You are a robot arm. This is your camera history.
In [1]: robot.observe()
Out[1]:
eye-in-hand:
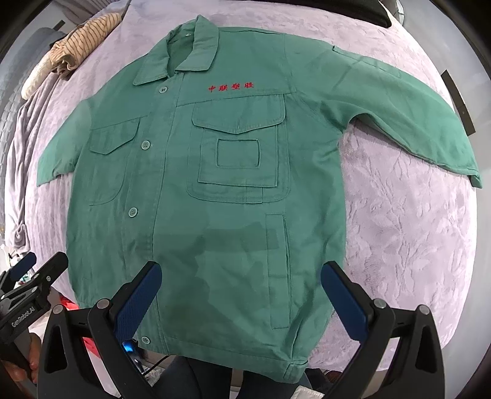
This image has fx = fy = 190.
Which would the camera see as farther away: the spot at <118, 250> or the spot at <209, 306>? The spot at <118, 250>
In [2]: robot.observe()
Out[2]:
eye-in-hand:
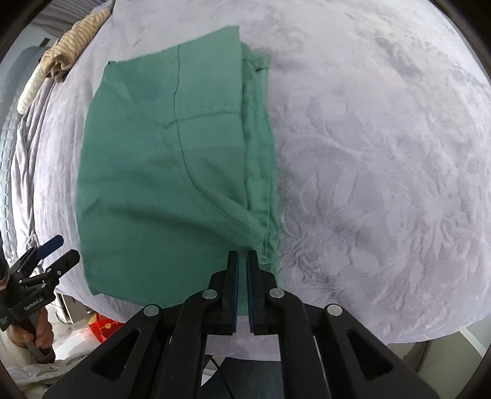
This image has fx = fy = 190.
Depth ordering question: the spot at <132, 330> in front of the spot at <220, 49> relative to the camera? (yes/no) Yes
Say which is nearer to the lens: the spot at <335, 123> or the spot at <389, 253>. The spot at <389, 253>
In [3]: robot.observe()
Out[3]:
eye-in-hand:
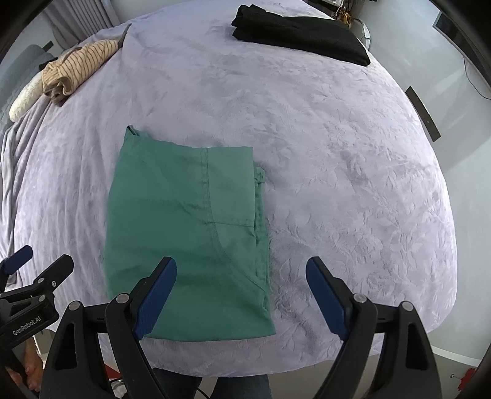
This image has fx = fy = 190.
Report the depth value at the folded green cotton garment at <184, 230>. 0.258 m
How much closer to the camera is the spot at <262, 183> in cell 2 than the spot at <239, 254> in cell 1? 0.089 m
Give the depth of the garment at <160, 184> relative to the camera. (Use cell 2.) 0.149 m
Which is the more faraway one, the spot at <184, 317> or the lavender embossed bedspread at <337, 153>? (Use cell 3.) The lavender embossed bedspread at <337, 153>
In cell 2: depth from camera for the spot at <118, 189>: 0.161 m
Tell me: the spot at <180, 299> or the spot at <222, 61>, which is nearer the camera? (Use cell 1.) The spot at <180, 299>
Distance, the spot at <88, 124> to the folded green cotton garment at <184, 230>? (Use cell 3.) 0.486 m
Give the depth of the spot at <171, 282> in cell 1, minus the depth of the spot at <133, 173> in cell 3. -0.047 m
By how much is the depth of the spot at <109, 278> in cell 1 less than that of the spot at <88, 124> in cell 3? 0.120 m
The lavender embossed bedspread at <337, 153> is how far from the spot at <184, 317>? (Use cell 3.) 0.389 m
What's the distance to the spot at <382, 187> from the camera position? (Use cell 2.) 0.130 m
